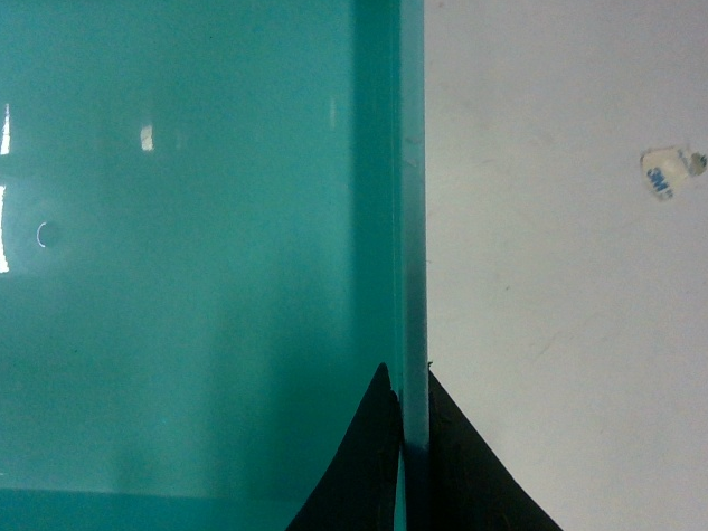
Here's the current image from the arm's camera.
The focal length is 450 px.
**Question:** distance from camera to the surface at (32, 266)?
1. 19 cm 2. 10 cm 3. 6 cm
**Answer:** 1

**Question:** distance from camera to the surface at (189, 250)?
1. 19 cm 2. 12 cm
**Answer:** 1

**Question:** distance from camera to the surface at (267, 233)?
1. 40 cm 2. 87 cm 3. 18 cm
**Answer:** 3

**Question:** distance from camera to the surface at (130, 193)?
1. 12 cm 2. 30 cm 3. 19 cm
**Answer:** 3

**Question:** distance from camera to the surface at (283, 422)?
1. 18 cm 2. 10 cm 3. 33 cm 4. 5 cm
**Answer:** 1

